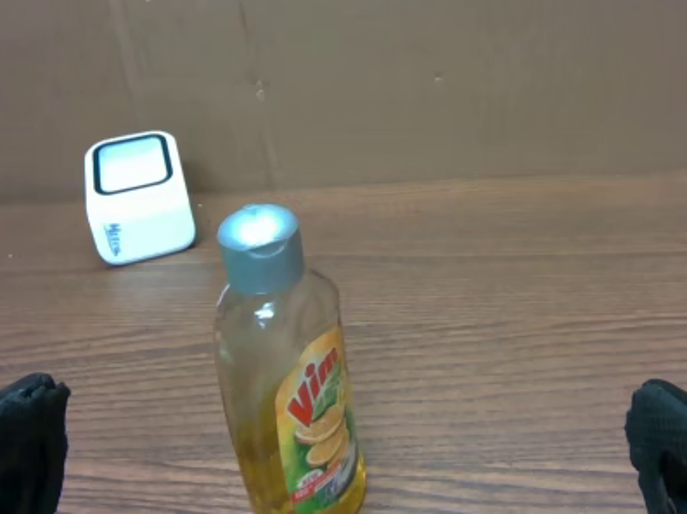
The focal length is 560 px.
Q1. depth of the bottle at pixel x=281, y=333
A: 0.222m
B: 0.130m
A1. A

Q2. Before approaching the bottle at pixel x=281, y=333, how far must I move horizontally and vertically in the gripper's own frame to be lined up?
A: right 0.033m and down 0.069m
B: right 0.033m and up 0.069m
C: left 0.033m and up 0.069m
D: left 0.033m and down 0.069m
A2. D

